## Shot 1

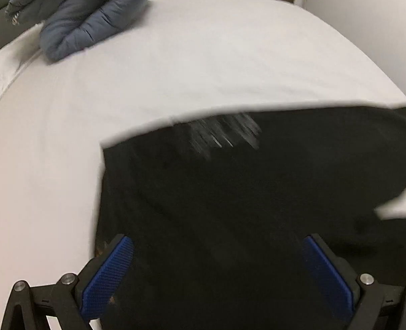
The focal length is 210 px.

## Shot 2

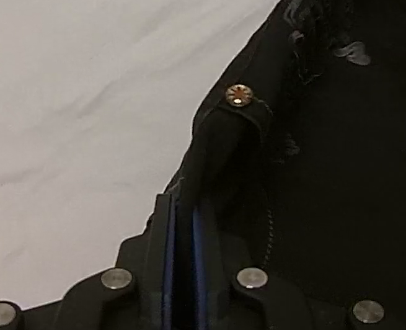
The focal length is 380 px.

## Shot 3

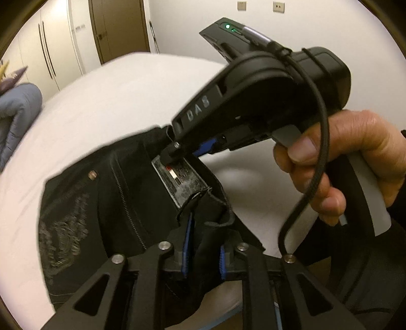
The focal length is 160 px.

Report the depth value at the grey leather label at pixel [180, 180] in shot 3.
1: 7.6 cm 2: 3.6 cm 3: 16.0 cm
3

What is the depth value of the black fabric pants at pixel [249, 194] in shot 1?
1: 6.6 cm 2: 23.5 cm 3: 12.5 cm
2

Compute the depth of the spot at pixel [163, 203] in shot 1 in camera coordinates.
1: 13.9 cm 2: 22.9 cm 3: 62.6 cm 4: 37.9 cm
2

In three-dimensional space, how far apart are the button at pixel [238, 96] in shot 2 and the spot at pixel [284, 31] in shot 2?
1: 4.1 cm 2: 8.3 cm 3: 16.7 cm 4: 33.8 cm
1

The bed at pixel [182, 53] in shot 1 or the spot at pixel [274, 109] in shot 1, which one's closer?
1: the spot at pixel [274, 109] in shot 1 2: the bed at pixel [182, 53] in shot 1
1

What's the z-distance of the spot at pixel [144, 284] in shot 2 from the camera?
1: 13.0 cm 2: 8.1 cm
2

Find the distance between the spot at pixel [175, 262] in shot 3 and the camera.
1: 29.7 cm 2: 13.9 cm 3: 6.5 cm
3

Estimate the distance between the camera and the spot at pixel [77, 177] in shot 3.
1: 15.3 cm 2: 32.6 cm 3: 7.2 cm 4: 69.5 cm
1

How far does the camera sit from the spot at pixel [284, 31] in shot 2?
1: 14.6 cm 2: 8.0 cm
1

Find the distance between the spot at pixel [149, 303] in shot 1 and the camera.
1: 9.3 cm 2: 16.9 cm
2

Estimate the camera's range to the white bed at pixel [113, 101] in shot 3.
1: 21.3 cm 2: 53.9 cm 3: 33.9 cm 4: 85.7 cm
3

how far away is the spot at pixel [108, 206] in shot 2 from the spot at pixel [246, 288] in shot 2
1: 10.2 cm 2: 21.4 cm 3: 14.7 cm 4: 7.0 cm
3

